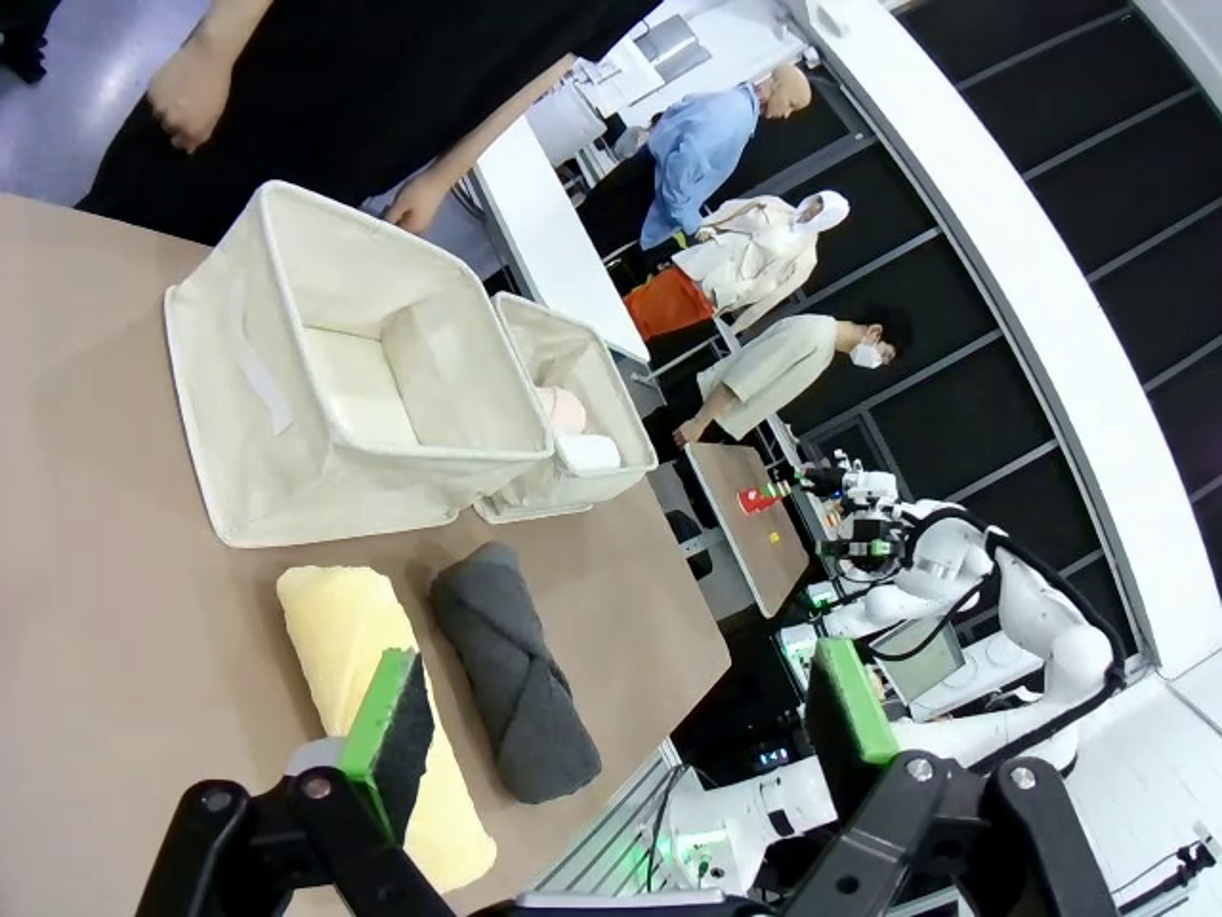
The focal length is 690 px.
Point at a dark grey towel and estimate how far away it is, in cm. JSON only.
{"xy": [506, 669], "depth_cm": 52.2}
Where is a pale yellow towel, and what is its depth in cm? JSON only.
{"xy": [335, 640], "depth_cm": 39.3}
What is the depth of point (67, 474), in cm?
31.8
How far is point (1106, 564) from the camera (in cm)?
370.1
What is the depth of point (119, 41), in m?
1.424
